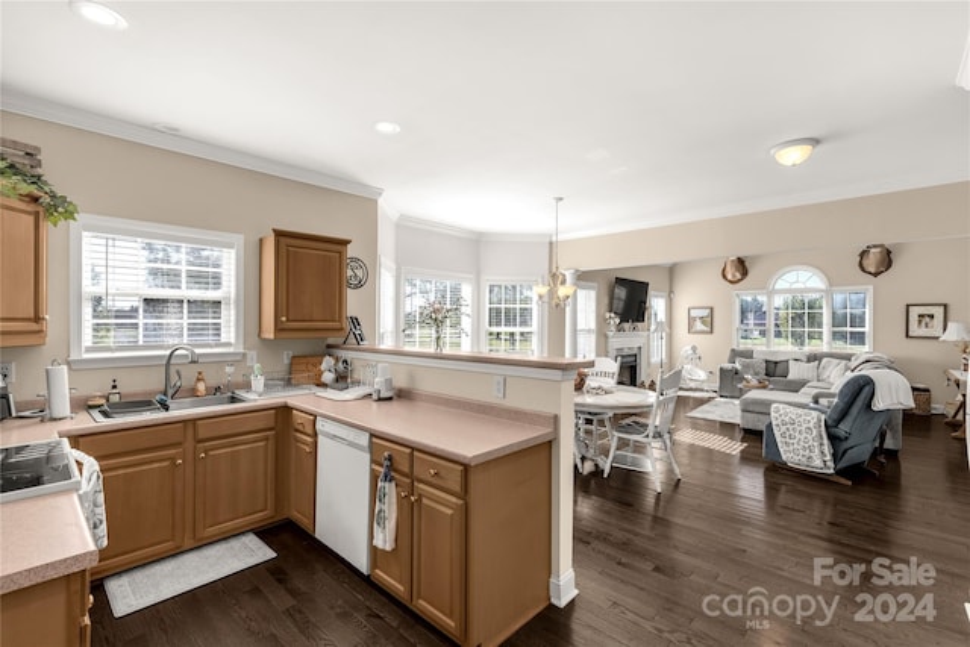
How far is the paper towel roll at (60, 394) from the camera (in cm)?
259.4
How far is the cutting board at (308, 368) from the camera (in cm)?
393.4
